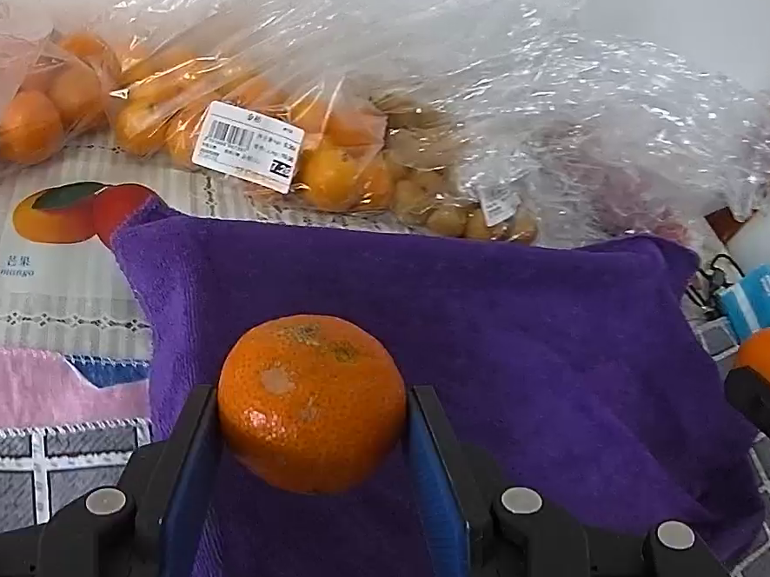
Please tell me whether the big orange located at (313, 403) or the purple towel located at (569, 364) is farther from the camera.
the purple towel
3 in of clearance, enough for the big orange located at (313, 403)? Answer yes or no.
yes
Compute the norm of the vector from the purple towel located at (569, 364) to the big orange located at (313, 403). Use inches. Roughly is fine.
9 in
